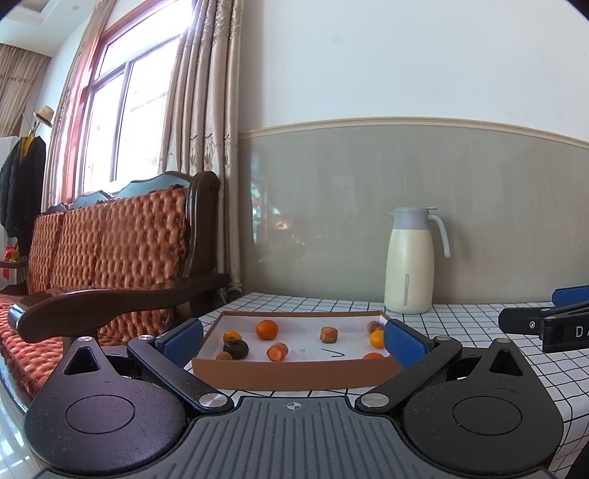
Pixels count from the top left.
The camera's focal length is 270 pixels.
is the fruit box located at (295, 371) nearer to camera compared to point (152, 37)
Format: JSON
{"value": true}
hey which is further back, point (437, 188) or point (288, 289)
Format: JSON
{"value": "point (288, 289)"}
Need the closer of point (358, 202) and point (270, 377) to the camera. Format: JSON
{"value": "point (270, 377)"}
